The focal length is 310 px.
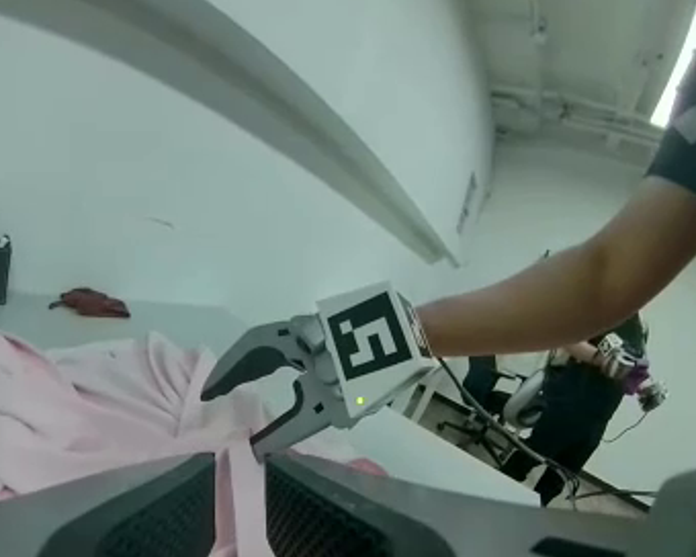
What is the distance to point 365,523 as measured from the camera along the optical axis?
6.2 centimetres

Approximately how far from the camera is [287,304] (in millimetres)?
1295

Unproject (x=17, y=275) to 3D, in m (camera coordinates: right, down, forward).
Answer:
(-0.684, -0.025, 0.410)

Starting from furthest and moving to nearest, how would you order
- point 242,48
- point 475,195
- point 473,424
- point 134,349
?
1. point 475,195
2. point 473,424
3. point 242,48
4. point 134,349

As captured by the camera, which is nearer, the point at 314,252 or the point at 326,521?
the point at 326,521

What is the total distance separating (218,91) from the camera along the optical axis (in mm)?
742

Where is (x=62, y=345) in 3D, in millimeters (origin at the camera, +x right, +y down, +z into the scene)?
(-454, 104, 350)

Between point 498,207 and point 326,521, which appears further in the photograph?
point 498,207

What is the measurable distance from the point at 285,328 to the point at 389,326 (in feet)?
0.33

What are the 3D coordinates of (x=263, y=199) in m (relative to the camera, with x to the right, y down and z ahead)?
(-0.272, -0.270, 1.002)

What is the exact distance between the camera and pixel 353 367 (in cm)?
22.4

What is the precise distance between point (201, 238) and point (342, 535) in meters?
0.90

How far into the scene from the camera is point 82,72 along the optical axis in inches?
17.15

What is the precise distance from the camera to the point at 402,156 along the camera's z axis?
4.813 ft

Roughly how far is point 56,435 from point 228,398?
22.6 cm

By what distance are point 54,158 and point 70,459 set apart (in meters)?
0.63

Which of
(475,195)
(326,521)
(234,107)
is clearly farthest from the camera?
(475,195)

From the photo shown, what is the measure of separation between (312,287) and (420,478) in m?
1.04

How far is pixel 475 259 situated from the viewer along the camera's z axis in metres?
3.50

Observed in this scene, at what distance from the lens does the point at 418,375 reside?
223mm

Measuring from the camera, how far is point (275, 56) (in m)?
0.70

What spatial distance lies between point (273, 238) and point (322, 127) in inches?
17.46

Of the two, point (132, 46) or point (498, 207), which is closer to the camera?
point (132, 46)
